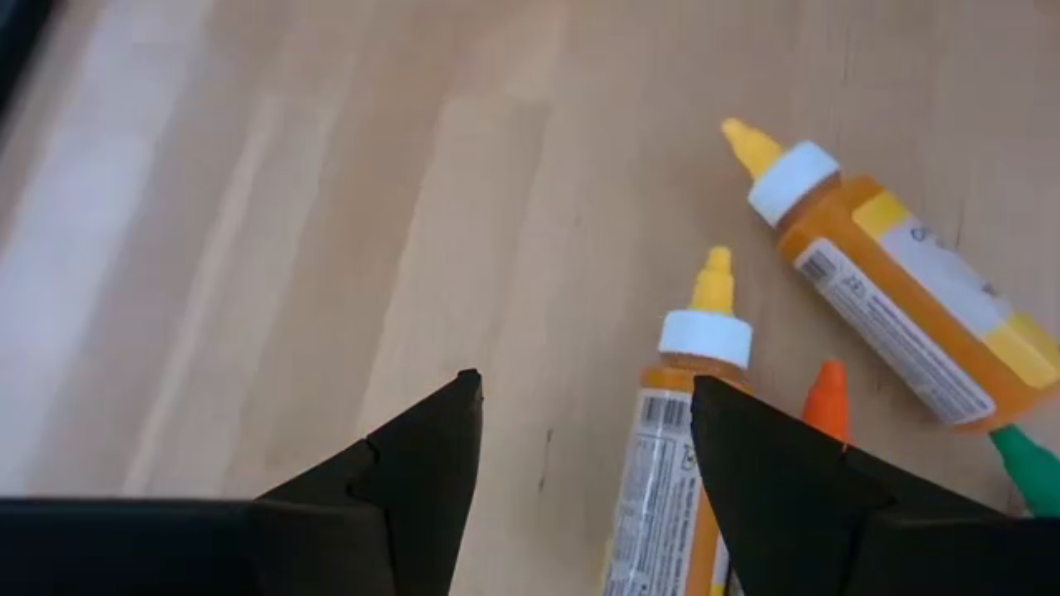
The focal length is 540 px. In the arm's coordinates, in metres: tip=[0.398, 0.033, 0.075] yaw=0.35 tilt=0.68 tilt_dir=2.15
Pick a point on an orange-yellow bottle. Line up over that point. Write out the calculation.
Orange-yellow bottle: pixel (973, 355)
Going straight down, the gripper lands at: (607, 428)
Offset right in the picture ≈ 0.100 m
Offset up in the picture ≈ 0.015 m
Picture right, in the arm's axes = (cos(yaw), sin(yaw)) = (cos(0.35), sin(0.35)) = (0.939, 0.343)
Picture up, in the arm's axes = (-sin(yaw), cos(yaw)) = (-0.343, 0.939)
Move = offset right × picture right + offset up × picture up = 0.100 × (0.939, 0.343) + 0.015 × (-0.343, 0.939) = (0.089, 0.048) m
Goal = tip + move = (0.398, 0.033) + (0.089, 0.048) = (0.487, 0.081) m
Length of the move = √(0.089² + 0.048²) = 0.101 m
Lined up before the move (within 0.02 m)? 0.101 ≥ 0.02, so no
